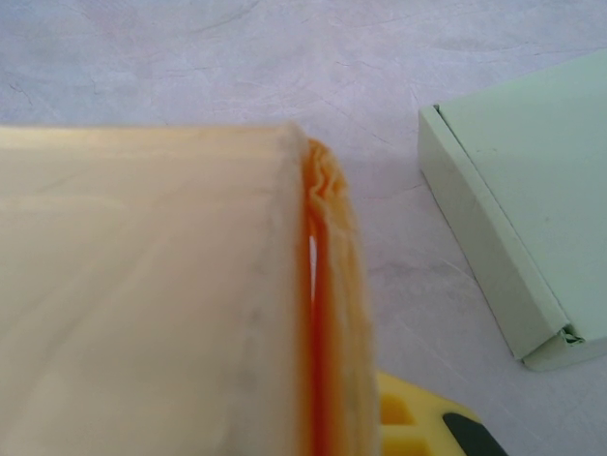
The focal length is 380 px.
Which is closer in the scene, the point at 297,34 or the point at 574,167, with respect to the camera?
the point at 574,167

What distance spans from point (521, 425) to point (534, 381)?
0.016m

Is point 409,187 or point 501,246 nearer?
point 501,246

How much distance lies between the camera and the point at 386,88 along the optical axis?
0.228 meters

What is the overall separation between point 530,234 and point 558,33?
168 millimetres

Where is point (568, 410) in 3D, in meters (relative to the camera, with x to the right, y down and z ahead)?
(0.092, 0.063, 0.131)

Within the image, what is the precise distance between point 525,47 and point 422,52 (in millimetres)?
57

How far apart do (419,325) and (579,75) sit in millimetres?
118

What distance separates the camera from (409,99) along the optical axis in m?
0.219

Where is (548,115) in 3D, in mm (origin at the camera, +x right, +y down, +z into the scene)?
(93, -42, 143)

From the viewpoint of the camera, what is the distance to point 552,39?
0.716 ft

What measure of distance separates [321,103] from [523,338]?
168 mm

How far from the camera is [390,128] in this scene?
211mm

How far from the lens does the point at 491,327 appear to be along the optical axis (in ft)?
0.490

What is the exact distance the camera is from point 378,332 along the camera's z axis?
0.520 feet

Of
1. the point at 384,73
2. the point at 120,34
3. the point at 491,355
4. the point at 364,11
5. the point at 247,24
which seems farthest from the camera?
the point at 120,34

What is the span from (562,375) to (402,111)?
148mm

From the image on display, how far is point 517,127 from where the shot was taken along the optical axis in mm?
144

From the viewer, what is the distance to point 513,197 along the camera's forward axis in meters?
0.130

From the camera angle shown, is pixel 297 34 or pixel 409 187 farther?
pixel 297 34

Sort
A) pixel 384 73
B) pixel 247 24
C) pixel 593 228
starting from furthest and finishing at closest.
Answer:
pixel 247 24 → pixel 384 73 → pixel 593 228

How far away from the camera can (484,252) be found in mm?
141

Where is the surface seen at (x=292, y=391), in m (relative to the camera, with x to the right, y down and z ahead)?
(-0.002, 0.031, 0.071)
